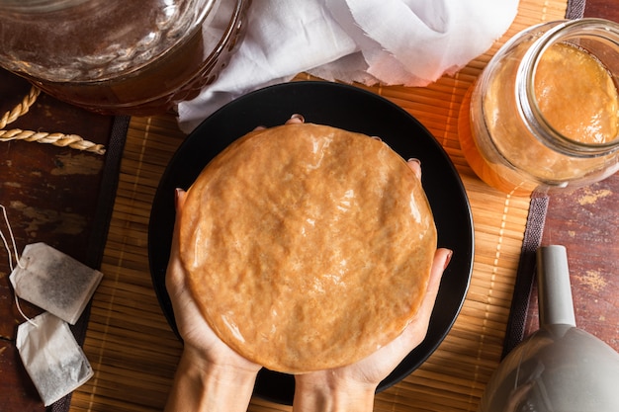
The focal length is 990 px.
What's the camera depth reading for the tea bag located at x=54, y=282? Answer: 72.5cm
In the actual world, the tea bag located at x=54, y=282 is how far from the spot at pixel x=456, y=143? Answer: 31.3cm
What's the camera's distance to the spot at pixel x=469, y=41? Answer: 70.6cm
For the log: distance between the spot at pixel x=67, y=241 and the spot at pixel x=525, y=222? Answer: 34.0cm
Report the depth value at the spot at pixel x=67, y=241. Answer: 73.7cm
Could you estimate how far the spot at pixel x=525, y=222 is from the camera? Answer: 73.5cm
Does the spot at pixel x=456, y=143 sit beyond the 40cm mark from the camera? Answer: yes
